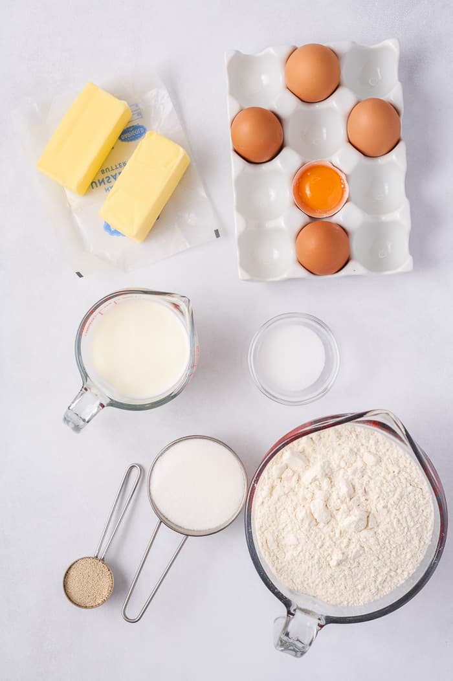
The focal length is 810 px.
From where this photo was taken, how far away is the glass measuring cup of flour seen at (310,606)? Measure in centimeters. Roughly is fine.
59 cm
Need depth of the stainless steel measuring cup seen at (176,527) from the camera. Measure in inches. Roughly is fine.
25 in
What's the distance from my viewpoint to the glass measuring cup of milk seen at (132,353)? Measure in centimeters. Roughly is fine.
63 cm
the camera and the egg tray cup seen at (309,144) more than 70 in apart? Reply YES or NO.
NO
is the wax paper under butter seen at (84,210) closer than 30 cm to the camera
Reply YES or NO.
NO
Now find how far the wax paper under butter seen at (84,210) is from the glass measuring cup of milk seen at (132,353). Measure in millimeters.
136 mm
